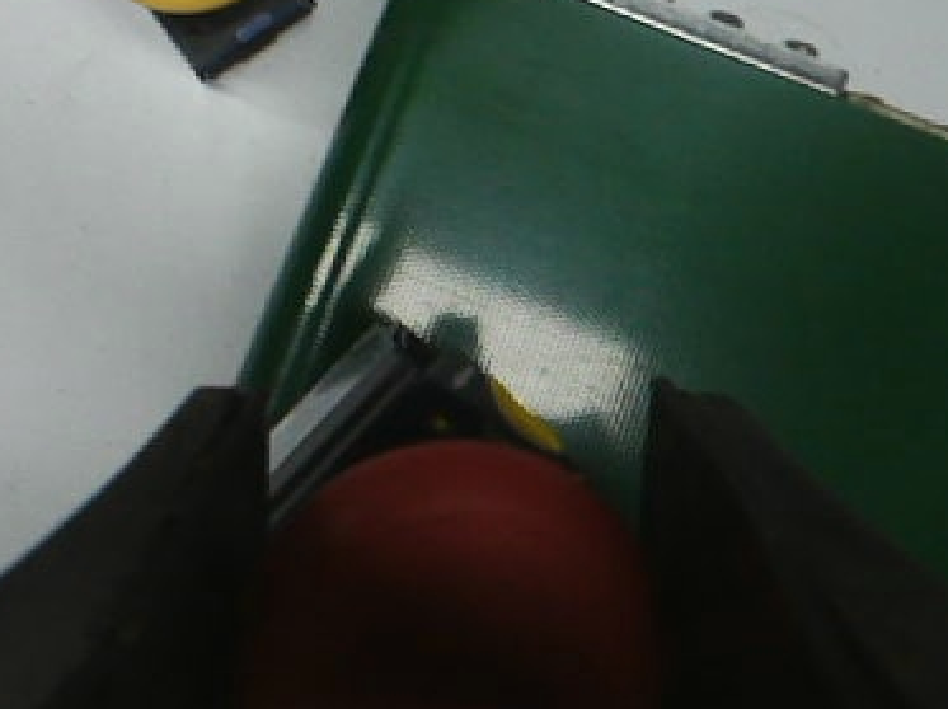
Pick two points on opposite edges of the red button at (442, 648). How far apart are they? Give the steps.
Real size ≈ 3.6 cm
Endpoints: (242, 648), (654, 648)
Size in the image = 654 - 242 = 412 px
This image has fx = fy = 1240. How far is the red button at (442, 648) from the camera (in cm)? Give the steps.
Distance from the camera = focal length · real size / size in the image = 1240 · 3.6 / 412 = 10.8 cm
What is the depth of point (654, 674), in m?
0.11
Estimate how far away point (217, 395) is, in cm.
12.1
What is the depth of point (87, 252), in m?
0.27
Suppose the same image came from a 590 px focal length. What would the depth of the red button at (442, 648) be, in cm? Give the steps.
Distance from the camera = focal length · real size / size in the image = 590 · 3.6 / 412 = 5.2 cm
